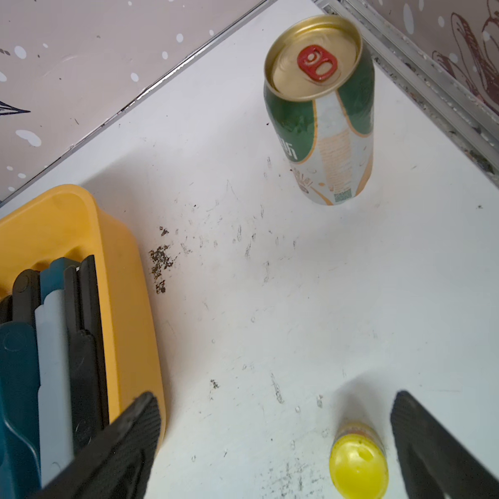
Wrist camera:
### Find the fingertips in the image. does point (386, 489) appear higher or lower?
lower

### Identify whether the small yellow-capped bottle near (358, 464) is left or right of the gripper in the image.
right

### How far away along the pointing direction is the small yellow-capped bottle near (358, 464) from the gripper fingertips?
3.0 cm

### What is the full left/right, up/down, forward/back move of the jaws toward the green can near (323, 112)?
2.4 cm to the right, then 8.0 cm up, then 10.1 cm forward

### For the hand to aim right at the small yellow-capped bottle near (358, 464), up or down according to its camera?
down

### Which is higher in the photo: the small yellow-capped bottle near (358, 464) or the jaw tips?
the jaw tips

